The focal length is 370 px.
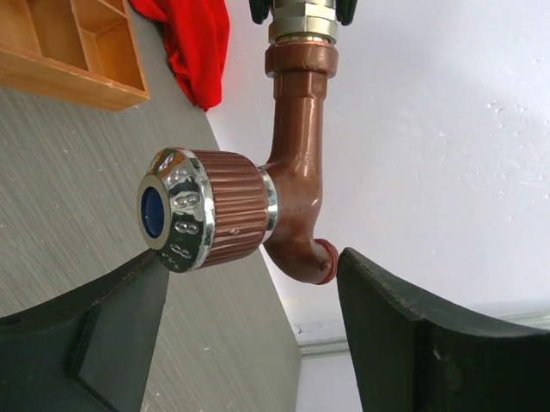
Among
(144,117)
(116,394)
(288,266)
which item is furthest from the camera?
(144,117)

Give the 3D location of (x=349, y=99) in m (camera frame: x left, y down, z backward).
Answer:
(-0.124, -0.178, -0.632)

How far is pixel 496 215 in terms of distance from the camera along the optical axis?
683 mm

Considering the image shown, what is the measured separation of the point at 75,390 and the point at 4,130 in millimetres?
271

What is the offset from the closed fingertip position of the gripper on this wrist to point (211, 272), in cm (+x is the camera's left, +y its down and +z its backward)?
(8.2, 7.6, -38.3)

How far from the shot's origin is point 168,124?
0.516 m

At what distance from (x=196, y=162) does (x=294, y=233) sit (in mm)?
51

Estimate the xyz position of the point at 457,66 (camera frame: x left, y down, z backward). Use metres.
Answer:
(-0.284, -0.218, -0.592)

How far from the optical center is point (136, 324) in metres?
0.110

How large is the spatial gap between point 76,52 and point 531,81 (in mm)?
634

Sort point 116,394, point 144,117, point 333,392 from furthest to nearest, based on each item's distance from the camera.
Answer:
1. point 333,392
2. point 144,117
3. point 116,394

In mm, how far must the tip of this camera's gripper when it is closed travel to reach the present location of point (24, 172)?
229

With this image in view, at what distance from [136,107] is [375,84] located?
1.252ft

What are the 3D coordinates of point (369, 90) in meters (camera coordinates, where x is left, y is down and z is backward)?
(-0.154, -0.191, -0.622)

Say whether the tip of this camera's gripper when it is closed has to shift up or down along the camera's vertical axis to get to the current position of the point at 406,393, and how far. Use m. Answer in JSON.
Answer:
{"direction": "down", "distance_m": 0.021}

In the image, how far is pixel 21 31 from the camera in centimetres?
30.2

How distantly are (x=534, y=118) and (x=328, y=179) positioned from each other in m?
0.339

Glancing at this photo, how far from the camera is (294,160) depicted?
0.139 m

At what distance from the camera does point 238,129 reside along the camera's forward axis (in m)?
0.679

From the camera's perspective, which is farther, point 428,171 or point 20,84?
point 428,171

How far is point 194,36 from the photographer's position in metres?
0.546

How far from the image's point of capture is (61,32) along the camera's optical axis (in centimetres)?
31.0

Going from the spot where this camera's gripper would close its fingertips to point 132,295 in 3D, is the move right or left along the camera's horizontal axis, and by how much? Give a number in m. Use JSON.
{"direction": "left", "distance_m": 0.032}

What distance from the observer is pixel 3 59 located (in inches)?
9.39

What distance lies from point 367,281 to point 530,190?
686 mm

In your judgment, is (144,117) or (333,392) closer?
(144,117)

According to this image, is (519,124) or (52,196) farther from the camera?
(519,124)
